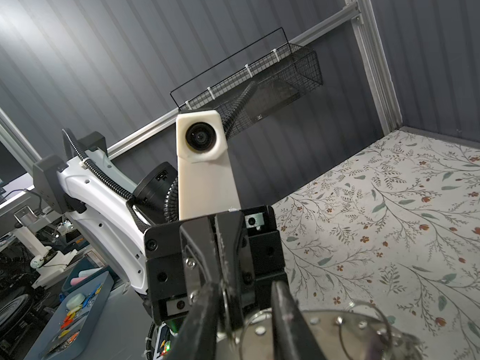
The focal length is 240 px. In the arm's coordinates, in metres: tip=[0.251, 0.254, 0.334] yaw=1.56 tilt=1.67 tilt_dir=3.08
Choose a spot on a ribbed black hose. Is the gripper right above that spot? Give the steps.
Ribbed black hose: at (72, 143)
Where the gripper would land: (251, 309)
Error right in the image ≈ -0.250 m
Error up in the image ≈ 0.284 m
Image right, in the arm's axes = (cos(yaw), sin(yaw)) = (cos(1.56), sin(1.56)) = (0.011, 1.000)
Image up, in the arm's axes = (-sin(yaw), cos(yaw)) = (-1.000, 0.011)
Move = error right × image right + error up × image up = -0.250 × (0.011, 1.000) + 0.284 × (-1.000, 0.011) = (-0.287, -0.247) m
Target = tip + move = (0.251, 0.254) + (-0.287, -0.247) = (-0.036, 0.007) m
Length of the move = √((-0.287)² + (-0.247)²) = 0.379 m
Lined up (within 0.02 m)? 0.379 ≥ 0.02, so no
